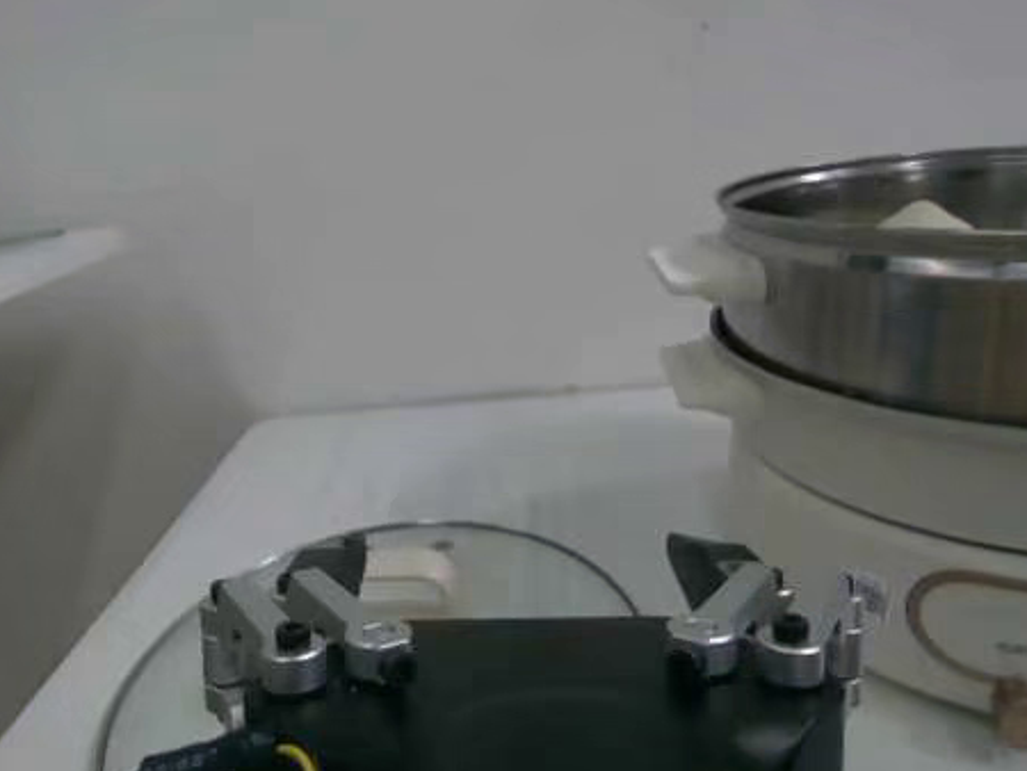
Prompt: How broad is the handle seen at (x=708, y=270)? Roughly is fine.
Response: 5 cm.

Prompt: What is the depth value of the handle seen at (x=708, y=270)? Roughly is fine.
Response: 36 cm.

